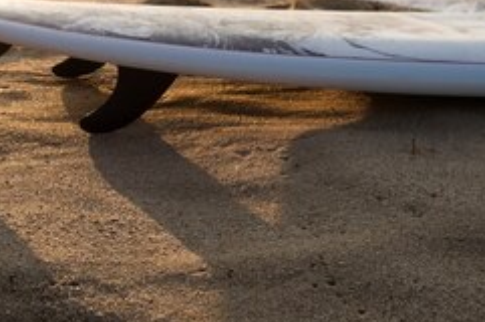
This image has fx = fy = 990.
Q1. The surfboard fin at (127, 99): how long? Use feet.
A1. 0.4 feet

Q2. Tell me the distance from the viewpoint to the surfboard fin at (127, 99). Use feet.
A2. 4.4 feet

